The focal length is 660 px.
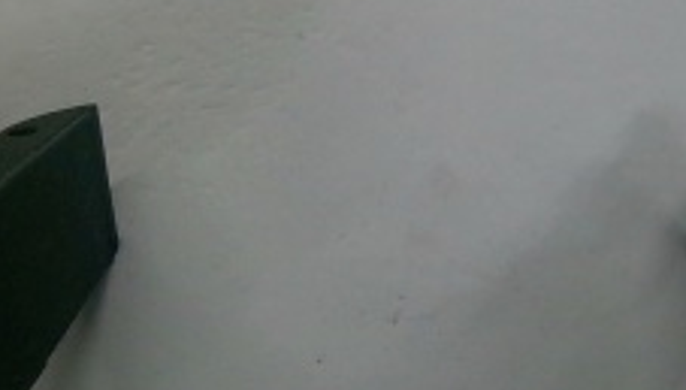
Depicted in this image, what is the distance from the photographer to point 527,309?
0.095 meters

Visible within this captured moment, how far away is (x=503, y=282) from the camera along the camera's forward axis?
0.316 ft

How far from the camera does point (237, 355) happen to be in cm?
9.3

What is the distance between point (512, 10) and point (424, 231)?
1.76 inches

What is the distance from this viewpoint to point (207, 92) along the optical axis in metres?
0.108

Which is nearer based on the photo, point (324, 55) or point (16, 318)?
point (16, 318)

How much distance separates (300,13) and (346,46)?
1.0 cm

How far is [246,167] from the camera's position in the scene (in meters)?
0.103

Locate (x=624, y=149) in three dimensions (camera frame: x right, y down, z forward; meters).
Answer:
(0.045, -0.007, 0.104)

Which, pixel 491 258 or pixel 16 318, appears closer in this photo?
pixel 16 318

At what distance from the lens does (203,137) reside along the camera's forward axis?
105mm

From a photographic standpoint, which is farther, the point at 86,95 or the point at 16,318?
the point at 86,95

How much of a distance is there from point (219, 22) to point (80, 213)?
45mm

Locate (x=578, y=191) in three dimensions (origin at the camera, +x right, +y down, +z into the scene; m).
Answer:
(0.037, -0.001, 0.102)

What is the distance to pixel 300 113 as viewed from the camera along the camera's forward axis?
0.350 ft

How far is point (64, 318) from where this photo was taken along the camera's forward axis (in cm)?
8.0

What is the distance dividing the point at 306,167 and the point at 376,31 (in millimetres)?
28

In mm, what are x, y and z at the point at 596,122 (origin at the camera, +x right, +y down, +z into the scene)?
(42, -12, 106)

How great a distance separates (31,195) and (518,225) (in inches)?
2.62

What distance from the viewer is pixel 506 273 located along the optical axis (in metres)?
0.097

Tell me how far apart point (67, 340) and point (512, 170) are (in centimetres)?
7.0
